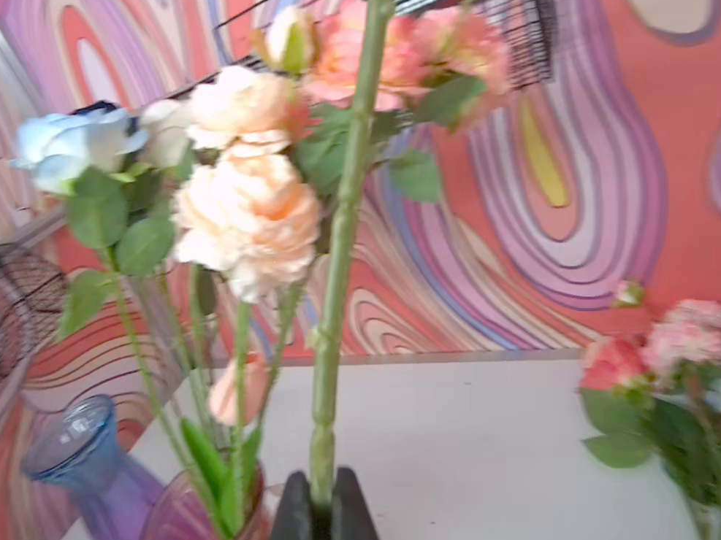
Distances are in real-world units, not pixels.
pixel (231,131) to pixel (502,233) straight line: 0.462 metres
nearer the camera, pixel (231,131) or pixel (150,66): pixel (231,131)
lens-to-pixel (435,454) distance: 0.607 metres
